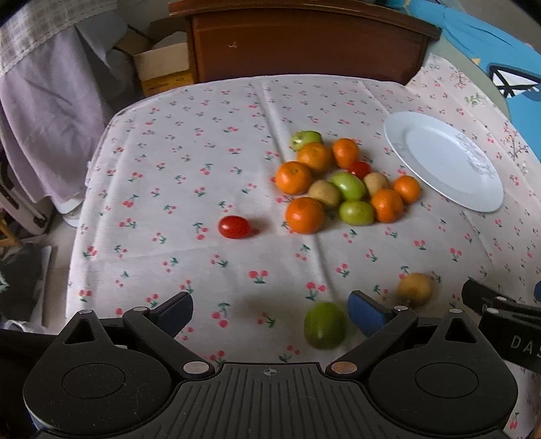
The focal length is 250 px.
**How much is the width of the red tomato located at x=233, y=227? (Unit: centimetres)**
That'd be about 1.9 cm.

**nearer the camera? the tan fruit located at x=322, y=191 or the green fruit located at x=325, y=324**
Closer: the green fruit

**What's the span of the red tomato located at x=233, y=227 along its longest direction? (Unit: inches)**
around 1.0 in

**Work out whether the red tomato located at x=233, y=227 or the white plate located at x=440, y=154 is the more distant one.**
The white plate is deeper.

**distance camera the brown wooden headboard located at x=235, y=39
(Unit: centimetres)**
About 31.8 cm.

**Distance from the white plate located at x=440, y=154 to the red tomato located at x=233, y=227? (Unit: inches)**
Approximately 11.8 in.

